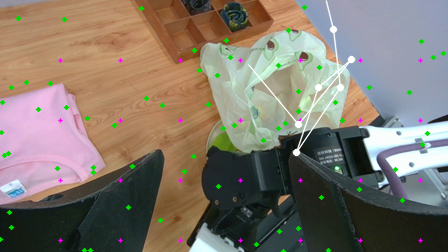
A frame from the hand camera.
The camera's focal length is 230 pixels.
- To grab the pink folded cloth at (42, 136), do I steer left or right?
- left
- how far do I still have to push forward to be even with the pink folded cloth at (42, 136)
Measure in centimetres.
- 17.7 centimeters
